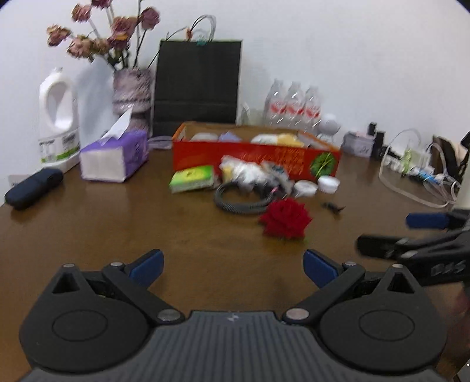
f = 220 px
- Were this image turned on its side counterclockwise, would the purple tissue pack be shown below or above the green packet at (192, 177)?
= below
- Pulling the purple tissue pack toward the side edge of the photo it's farthest from: left or right?
= right
